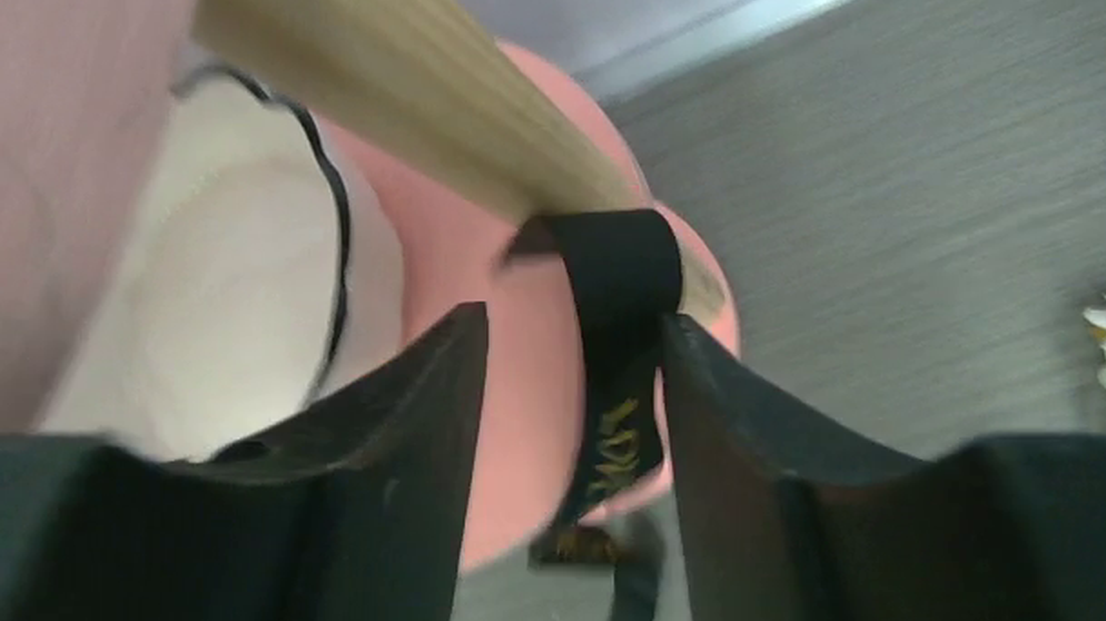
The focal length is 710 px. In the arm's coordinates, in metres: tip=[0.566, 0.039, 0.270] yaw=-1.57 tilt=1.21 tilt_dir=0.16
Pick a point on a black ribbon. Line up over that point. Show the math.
Black ribbon: pixel (623, 266)
Spot straight below the gripper: (570, 328)
Gap right in the picture ≈ 0.011 m
Gap up in the picture ≈ 0.014 m
Picture right, in the arm's axes = (cos(yaw), sin(yaw)) = (cos(-1.57), sin(-1.57)) = (0.001, -1.000)
Picture up, in the arm's axes = (-sin(yaw), cos(yaw)) = (1.000, 0.001)
Move = gap right × picture right + gap up × picture up = 0.011 × (0.001, -1.000) + 0.014 × (1.000, 0.001) = (0.014, -0.011) m
New position = tip + move = (0.566, 0.039) + (0.014, -0.011) = (0.580, 0.028) m
Distance to move = √(0.014² + (-0.011)²) = 0.018 m
Lined up already (within 0.02 m)? 0.018 < 0.02, so yes
